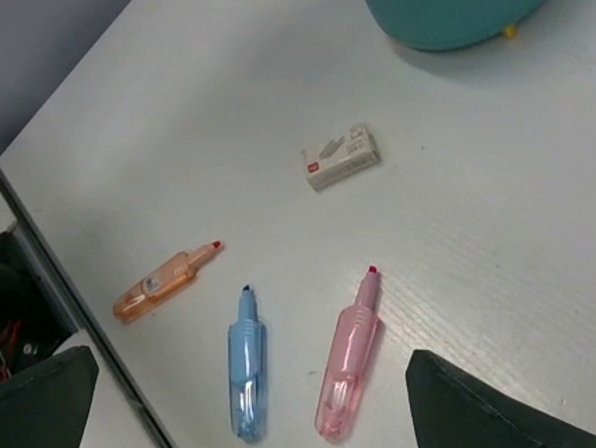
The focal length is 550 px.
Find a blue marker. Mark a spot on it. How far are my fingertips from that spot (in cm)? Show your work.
Where the fingertips would meet: at (248, 360), depth ≈ 14.9 cm
Blue marker: at (246, 335), depth ≈ 39.3 cm
Ahead = object depth − fingertip depth = 39.3 − 14.9 = 24.4 cm
Right of the fingertips ≈ -1.0 cm
Down from the fingertips ≈ 1.3 cm
Total distance = √(ahead² + right² + down²) = √(24.4² + (-1.0)² + 1.3²) = 24.5 cm
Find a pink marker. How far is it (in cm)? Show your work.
Position in the image: (358, 321)
Edge pixels: (329, 440), (370, 267)
Apparent span = √((370 − 329)² + (440 − 267)²) = 178 px
Real span ≈ 11.6 cm
Distance = focal length × real span ÷ apparent span = 550 × 11.6 ÷ 178 = 35.8 cm
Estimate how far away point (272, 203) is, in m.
0.444
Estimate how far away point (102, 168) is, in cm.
58.4
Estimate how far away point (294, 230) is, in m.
0.422
